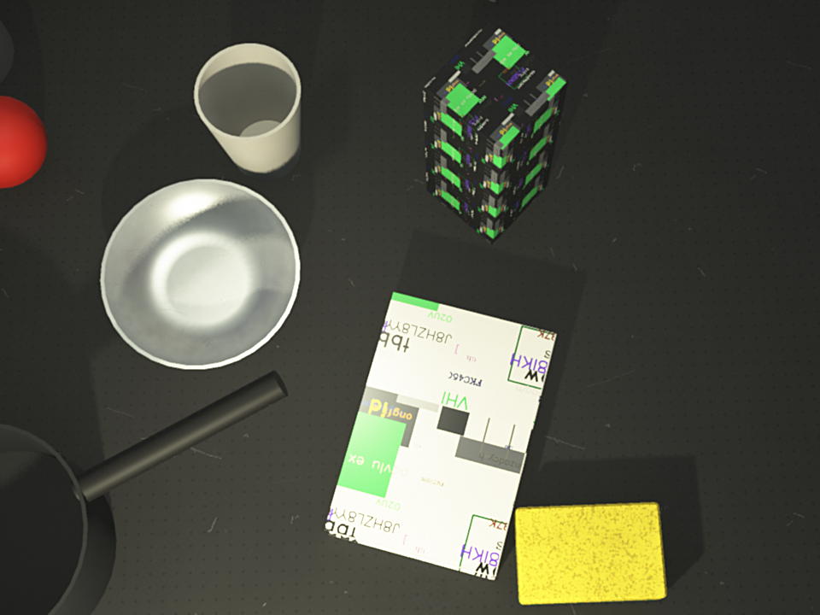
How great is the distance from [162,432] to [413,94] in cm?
38.5

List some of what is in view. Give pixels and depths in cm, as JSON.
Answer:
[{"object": "box", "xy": [491, 131], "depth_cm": 89.5}, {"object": "bowl", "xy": [200, 274], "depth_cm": 107.6}]

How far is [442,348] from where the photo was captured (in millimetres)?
1022

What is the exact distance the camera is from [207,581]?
1.01m

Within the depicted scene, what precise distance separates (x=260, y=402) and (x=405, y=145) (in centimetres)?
29.8

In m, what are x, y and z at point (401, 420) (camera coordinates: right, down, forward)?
(-0.007, 0.089, 1.006)

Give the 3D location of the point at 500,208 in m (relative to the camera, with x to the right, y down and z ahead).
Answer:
(0.072, -0.078, 1.011)

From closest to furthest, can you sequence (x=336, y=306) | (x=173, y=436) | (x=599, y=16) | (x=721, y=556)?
(x=173, y=436) < (x=721, y=556) < (x=336, y=306) < (x=599, y=16)

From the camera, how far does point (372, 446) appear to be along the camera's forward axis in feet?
3.28

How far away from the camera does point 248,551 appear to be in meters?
1.01

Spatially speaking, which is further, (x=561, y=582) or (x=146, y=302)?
(x=146, y=302)

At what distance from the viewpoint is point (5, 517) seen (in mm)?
1022

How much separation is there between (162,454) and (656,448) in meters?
0.39

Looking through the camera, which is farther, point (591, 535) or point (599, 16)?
point (599, 16)

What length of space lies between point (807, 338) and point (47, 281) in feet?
2.10

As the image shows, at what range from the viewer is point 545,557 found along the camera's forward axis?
0.97 metres

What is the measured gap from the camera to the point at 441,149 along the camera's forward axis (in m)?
0.98

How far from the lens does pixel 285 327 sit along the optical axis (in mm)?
1065
